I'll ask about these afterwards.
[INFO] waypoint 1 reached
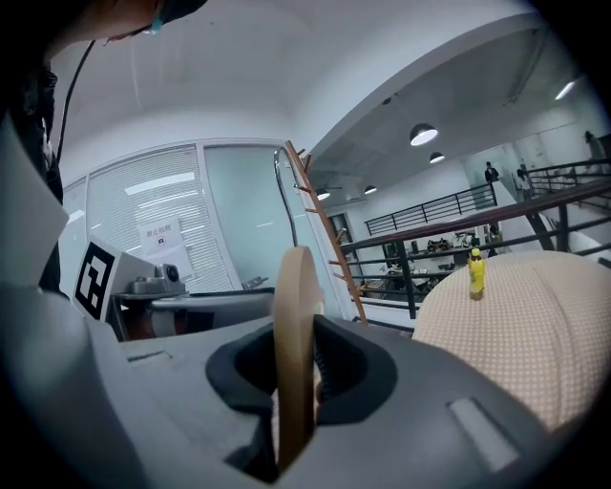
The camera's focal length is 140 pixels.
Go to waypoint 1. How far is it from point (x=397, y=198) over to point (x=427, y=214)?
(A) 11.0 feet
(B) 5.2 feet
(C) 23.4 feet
B
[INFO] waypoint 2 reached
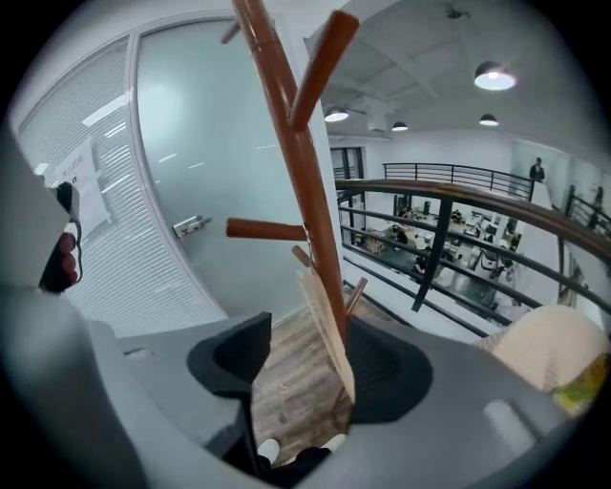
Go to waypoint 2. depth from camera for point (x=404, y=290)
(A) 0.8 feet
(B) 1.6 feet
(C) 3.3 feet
C
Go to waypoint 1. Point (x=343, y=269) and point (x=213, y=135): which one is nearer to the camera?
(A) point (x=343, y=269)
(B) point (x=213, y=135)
A
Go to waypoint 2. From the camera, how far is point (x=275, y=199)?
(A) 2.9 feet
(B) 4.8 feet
A
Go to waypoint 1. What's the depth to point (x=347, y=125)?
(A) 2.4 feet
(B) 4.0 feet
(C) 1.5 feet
B
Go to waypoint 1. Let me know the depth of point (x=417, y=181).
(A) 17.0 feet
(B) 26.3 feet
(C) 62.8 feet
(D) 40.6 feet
A
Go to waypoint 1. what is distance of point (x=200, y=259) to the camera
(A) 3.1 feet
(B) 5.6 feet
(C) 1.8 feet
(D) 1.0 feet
A
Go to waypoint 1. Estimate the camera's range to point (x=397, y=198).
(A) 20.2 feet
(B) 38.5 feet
A
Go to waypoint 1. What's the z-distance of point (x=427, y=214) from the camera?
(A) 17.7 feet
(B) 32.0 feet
A
